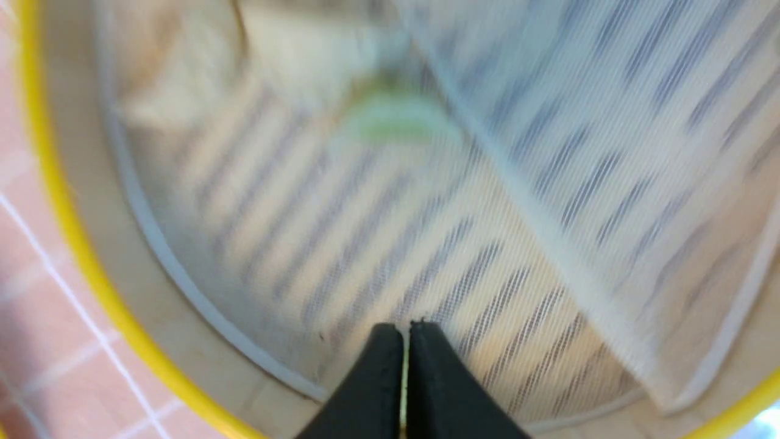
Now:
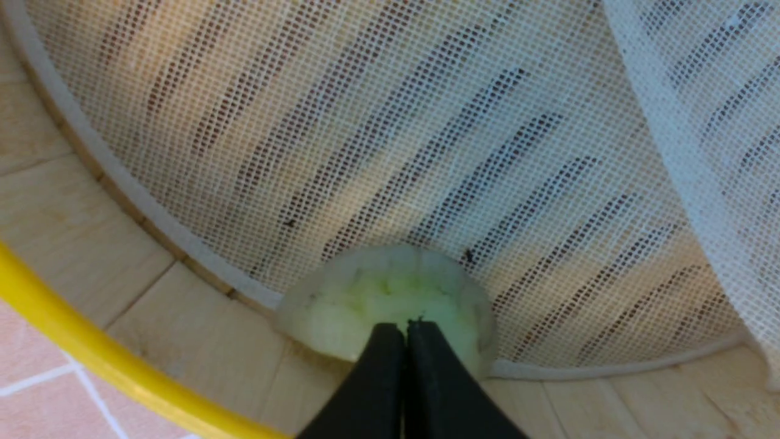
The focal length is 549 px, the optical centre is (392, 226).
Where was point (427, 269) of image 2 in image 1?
hidden
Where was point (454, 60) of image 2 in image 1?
[418, 222]
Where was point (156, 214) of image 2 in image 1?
[250, 349]
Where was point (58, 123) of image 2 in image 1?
[187, 302]
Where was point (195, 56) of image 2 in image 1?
[264, 248]
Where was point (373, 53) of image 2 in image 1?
[368, 227]
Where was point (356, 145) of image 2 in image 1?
[368, 283]
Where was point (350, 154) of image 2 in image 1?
[365, 289]
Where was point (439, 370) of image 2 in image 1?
on the gripper
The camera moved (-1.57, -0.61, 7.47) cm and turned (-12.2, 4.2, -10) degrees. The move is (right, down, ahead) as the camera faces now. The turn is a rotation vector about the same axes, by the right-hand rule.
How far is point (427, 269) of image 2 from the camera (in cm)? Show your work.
Same point in image 1: hidden, so can't triangulate
Depth ≈ 13.5 cm
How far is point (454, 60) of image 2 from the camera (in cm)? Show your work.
Same point in image 1: (418, 222)
Lens distortion: small
With the camera's turn undone = (418, 222) rotated by (12.2, -4.2, 10) degrees = (389, 105)
Parallax in x = 389 − 454 = -65 px
Pixels from centre = 389 − 392 = -3 px
Depth = (focal length × move right − pixels from centre × move ahead) ÷ parallax = (549 × (-1.57) − (-3) × 7.47) ÷ (-65) = (-861.93 − (-22.41)) ÷ (-65) = -839.52 ÷ (-65) = 12.9 cm
